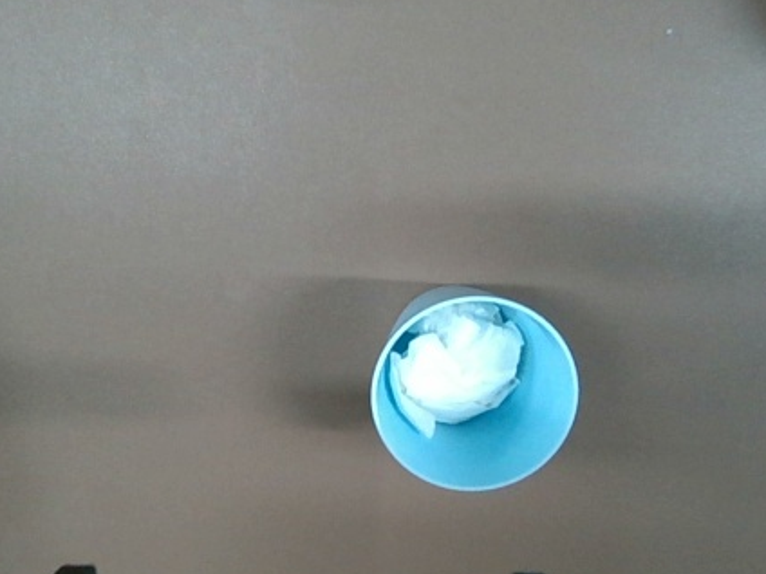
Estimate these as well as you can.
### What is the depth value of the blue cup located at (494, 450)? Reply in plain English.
Around 290 millimetres.

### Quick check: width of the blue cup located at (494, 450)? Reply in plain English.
About 80 millimetres across.

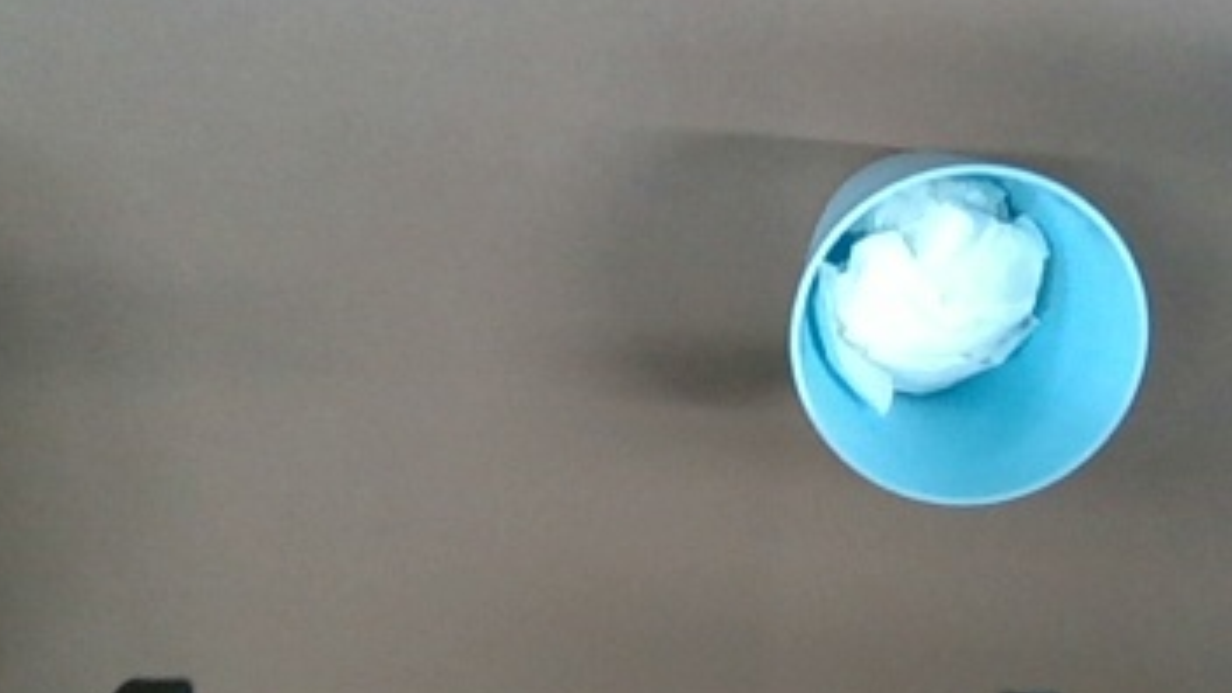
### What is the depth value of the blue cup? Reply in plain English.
Around 322 millimetres.

